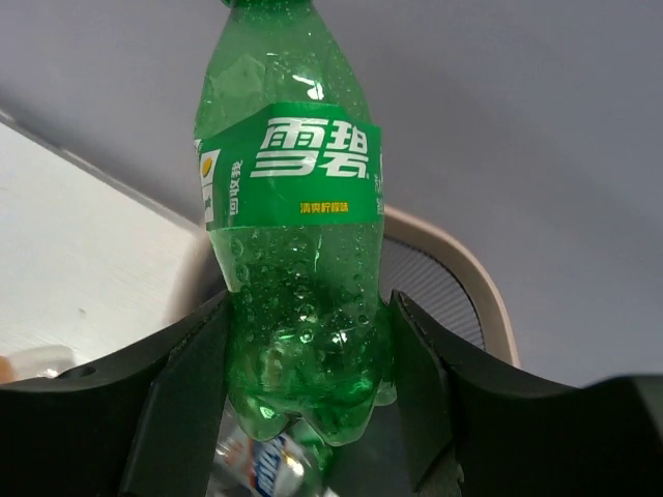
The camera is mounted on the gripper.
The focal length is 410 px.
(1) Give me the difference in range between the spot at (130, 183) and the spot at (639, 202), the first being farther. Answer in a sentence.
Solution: From the camera, the spot at (130, 183) is more distant than the spot at (639, 202) by 0.223 m.
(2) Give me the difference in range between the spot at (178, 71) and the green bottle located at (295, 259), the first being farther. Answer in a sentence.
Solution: From the camera, the spot at (178, 71) is more distant than the green bottle located at (295, 259) by 0.306 m.
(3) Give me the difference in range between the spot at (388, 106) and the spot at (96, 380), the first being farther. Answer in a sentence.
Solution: From the camera, the spot at (388, 106) is more distant than the spot at (96, 380) by 0.315 m.
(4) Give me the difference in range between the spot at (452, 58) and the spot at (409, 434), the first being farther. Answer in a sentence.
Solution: From the camera, the spot at (452, 58) is more distant than the spot at (409, 434) by 0.227 m.
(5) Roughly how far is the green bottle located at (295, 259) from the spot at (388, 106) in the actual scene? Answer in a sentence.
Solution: As the crow flies, the green bottle located at (295, 259) to the spot at (388, 106) is 0.304 m.
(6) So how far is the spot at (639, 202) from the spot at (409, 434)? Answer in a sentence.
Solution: The vector from the spot at (639, 202) to the spot at (409, 434) has a length of 0.389 m.
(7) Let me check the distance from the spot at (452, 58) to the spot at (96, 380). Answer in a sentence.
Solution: The actual distance between the spot at (452, 58) and the spot at (96, 380) is close to 0.353 m.
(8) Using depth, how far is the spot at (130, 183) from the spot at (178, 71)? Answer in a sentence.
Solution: The distance separating the spot at (130, 183) and the spot at (178, 71) is roughly 0.235 m.
